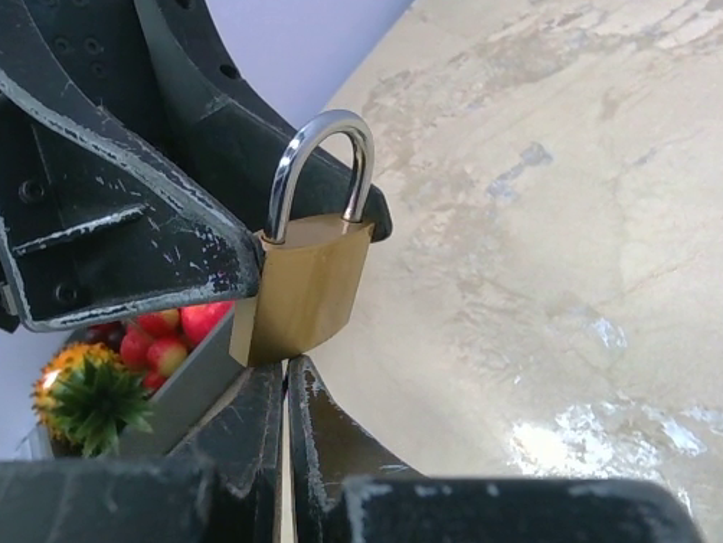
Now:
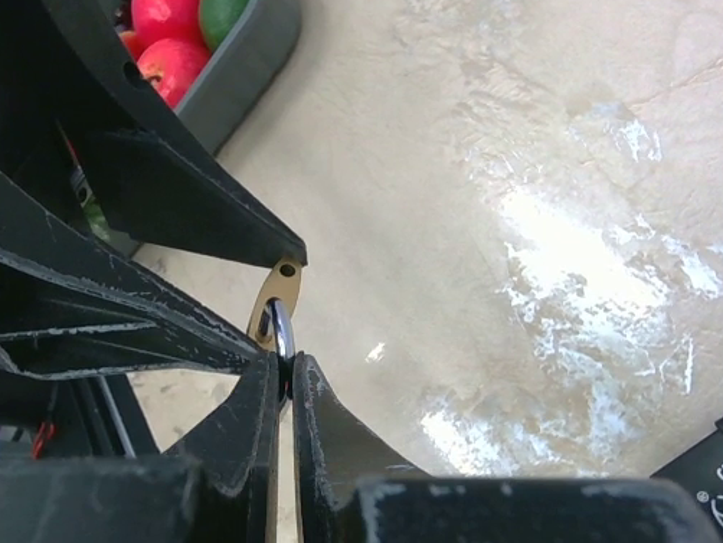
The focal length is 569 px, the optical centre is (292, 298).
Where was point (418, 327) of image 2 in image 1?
hidden
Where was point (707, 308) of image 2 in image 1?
[693, 464]
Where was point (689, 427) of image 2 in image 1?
out of view
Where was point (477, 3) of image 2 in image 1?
[465, 240]
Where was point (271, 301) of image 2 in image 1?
moved
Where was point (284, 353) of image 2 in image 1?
moved
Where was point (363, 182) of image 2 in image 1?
[382, 378]
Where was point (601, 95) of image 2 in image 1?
[571, 301]
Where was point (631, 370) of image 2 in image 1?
hidden
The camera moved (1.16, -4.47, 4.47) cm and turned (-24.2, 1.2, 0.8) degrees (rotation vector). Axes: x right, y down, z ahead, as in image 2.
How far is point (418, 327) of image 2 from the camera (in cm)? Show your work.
Match in image 1: hidden, so can't triangulate
Estimated depth ≈ 31.3 cm
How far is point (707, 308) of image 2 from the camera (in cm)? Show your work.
Match in image 1: (693, 464)
Lens distortion: too large to triangulate
Estimated depth ≈ 23.3 cm
